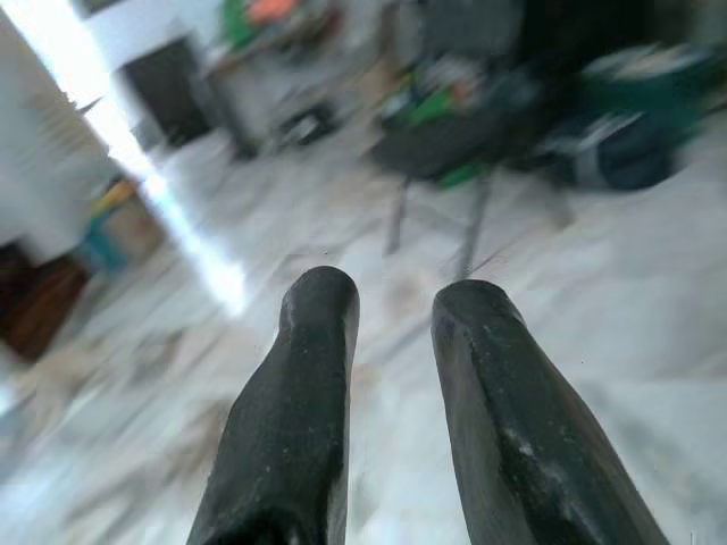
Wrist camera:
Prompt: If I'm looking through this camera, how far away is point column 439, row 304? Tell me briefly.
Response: Somewhere near 0.103 m.

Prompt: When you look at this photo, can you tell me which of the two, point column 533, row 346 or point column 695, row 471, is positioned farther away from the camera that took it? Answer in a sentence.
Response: That would be point column 695, row 471.

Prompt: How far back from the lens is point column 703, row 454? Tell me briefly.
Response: Around 0.808 m.

